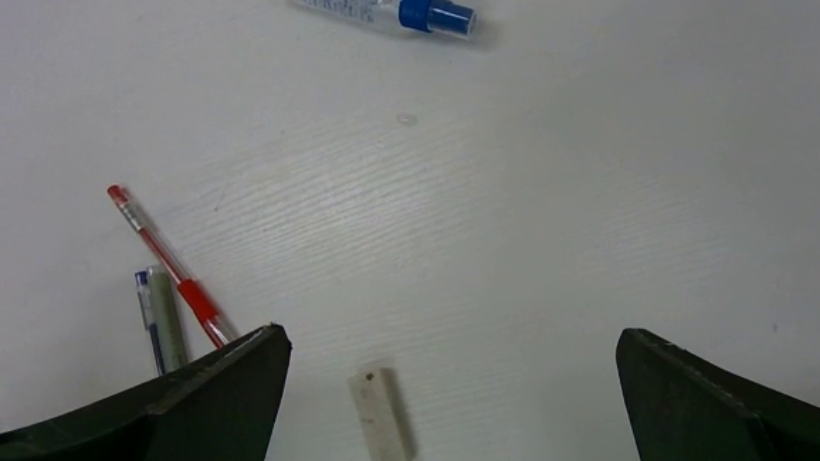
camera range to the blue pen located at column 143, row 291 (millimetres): 345
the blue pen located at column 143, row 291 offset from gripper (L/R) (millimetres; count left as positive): 191
